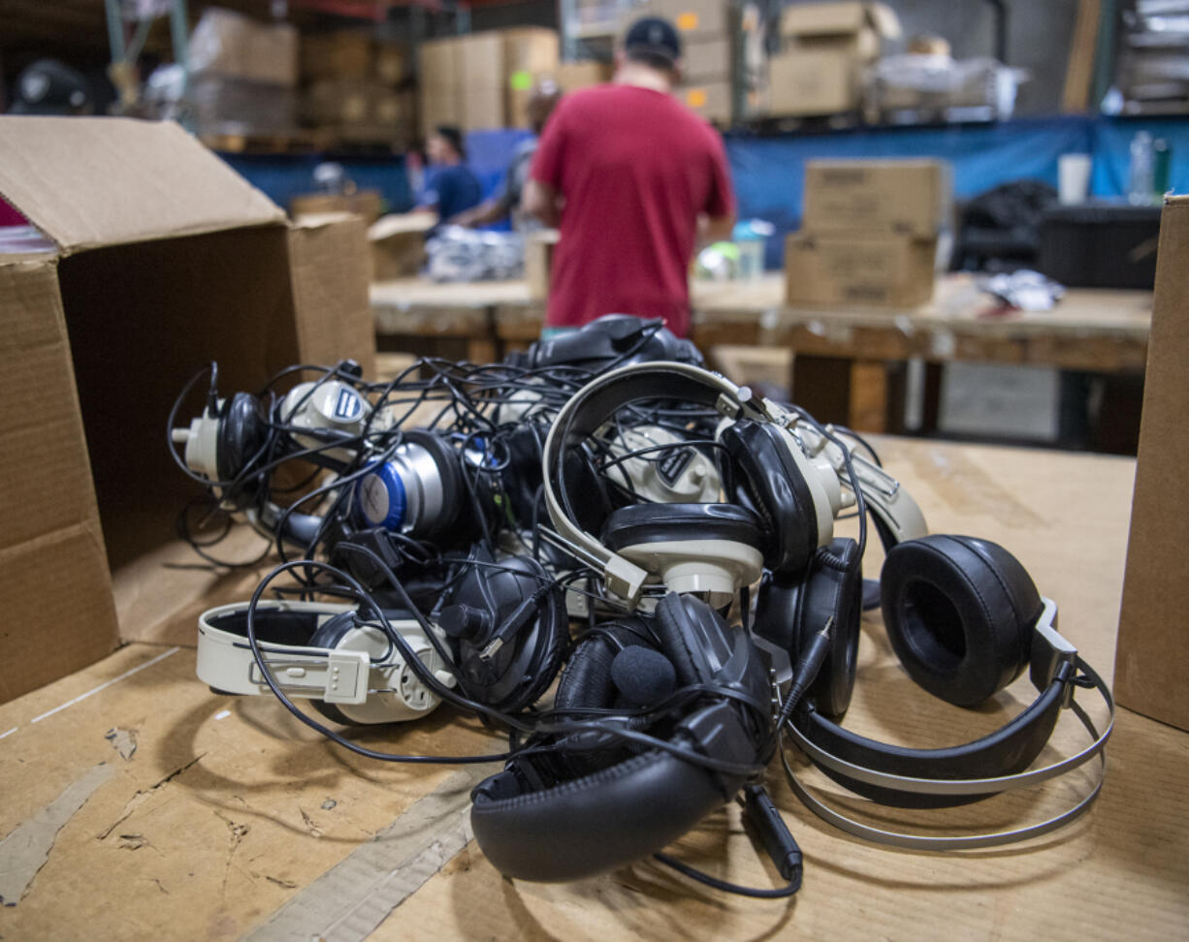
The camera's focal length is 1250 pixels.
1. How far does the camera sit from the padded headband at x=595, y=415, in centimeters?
About 80.3 cm
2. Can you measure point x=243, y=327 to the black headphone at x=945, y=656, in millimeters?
About 665 mm
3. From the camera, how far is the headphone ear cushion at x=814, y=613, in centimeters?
About 74.2 cm
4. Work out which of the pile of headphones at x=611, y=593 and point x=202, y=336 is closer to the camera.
The pile of headphones at x=611, y=593
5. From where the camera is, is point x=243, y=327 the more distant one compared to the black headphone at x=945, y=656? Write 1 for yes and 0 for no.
1
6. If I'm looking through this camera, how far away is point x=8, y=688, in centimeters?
About 82.4 cm
